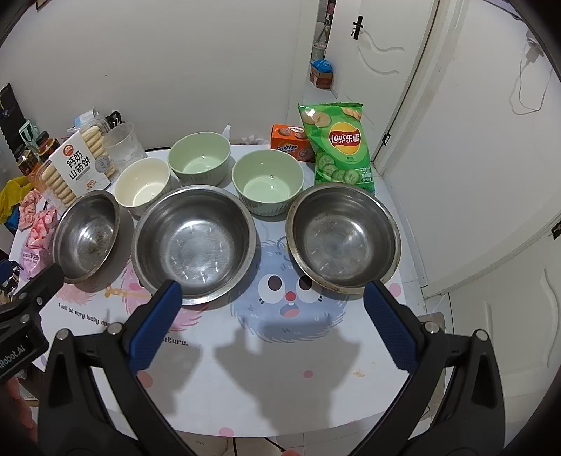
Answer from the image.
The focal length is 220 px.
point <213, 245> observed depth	0.33 m
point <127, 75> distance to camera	0.65 m
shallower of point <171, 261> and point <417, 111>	Point <171, 261>
